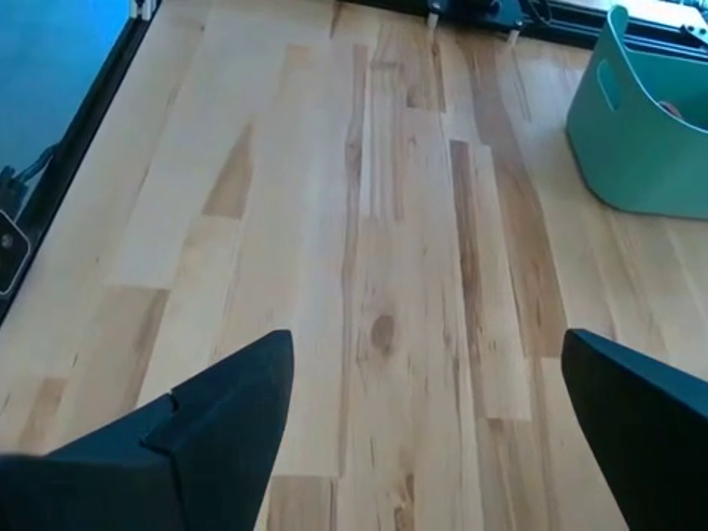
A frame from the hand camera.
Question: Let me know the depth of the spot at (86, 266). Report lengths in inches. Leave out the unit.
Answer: 14.0

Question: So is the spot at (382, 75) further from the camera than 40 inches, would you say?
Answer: No.

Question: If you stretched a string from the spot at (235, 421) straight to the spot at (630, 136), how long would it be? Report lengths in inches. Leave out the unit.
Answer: 17.1

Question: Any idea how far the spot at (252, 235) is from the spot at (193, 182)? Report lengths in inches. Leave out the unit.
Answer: 2.9

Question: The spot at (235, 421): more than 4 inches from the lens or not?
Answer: No.

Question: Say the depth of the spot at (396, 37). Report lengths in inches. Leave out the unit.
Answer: 22.1

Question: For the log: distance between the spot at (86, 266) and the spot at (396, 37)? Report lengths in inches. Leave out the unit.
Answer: 16.5

